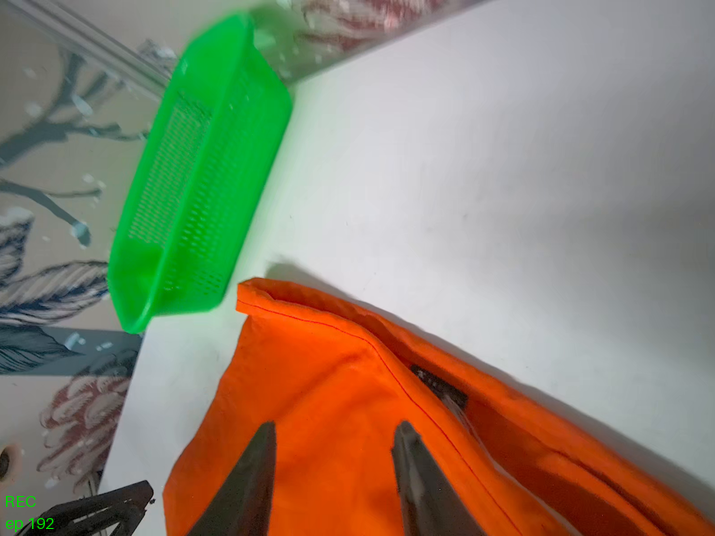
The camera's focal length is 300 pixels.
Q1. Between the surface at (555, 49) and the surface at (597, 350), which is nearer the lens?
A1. In the depth comparison of the surface at (597, 350) and the surface at (555, 49), the closer one is the surface at (597, 350).

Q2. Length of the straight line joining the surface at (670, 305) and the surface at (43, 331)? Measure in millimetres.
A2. The distance separating the surface at (670, 305) and the surface at (43, 331) is roughly 779 mm.

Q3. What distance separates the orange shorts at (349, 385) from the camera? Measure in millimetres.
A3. Judging by eye, the orange shorts at (349, 385) are 242 mm from the camera.

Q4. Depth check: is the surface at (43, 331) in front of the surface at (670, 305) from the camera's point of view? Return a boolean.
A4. false

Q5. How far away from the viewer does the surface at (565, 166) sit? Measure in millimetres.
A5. The camera's distance to the surface at (565, 166) comes out to 191 mm.

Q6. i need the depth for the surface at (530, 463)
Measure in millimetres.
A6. The depth of the surface at (530, 463) is 163 mm.

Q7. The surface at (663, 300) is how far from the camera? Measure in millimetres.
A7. Relative to the camera, the surface at (663, 300) sits at a depth of 154 mm.

